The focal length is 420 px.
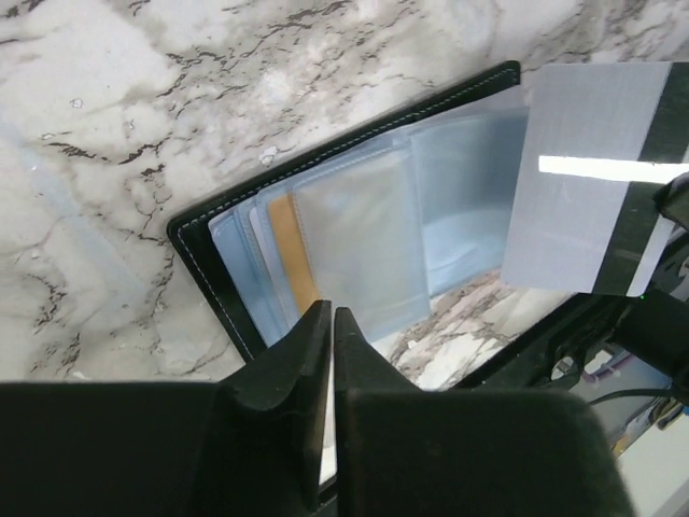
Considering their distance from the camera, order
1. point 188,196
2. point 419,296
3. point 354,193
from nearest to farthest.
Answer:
point 188,196
point 354,193
point 419,296

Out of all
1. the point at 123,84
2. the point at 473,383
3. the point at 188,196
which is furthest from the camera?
the point at 473,383

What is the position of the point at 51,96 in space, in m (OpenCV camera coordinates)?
(-0.076, -0.043, 0.107)

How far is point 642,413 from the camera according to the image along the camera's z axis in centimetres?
67.5

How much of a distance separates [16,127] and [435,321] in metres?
0.210

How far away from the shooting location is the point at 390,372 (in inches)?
3.41

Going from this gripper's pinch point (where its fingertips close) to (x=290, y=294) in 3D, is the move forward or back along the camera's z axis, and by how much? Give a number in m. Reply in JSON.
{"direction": "forward", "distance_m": 0.020}

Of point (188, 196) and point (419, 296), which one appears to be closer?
point (188, 196)

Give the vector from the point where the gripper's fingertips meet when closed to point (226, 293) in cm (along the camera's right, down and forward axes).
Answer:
(-3.9, -0.8, 0.8)

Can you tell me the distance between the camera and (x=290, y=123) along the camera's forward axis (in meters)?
0.144

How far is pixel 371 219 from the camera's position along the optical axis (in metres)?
0.173

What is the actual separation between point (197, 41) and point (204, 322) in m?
0.099

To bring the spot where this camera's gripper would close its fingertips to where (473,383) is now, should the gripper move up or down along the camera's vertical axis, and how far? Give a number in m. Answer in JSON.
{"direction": "down", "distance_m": 0.073}

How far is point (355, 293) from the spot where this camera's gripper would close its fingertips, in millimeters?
40

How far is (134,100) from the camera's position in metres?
0.117

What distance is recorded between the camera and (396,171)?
0.553 ft

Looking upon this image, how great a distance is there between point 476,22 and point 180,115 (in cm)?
11.8

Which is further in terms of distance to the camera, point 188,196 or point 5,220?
point 188,196

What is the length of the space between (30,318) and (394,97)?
5.73 inches

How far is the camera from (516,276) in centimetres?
17.1

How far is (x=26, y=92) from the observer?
0.343ft

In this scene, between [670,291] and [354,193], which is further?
[670,291]

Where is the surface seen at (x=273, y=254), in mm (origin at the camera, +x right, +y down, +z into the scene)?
(-27, -3, 157)

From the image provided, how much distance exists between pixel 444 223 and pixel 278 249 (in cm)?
8.2

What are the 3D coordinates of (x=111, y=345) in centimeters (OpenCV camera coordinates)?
(-8.4, 2.9, 15.0)

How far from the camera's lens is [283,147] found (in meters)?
0.147

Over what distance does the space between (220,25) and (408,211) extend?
0.099 m
